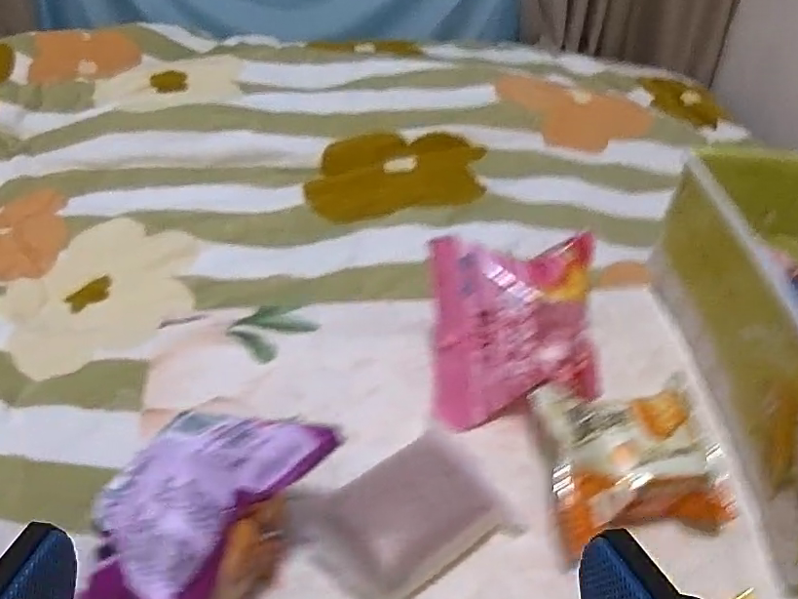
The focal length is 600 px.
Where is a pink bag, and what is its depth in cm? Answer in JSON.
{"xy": [513, 339], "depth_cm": 36.3}
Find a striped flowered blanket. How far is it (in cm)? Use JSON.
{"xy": [157, 174], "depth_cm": 91.1}
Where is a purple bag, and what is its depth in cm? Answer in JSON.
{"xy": [201, 510], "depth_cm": 26.6}
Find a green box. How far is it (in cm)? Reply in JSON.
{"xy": [737, 388], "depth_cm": 35.9}
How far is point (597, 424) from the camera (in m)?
0.329
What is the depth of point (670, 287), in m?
0.449
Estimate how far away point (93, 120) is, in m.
0.985
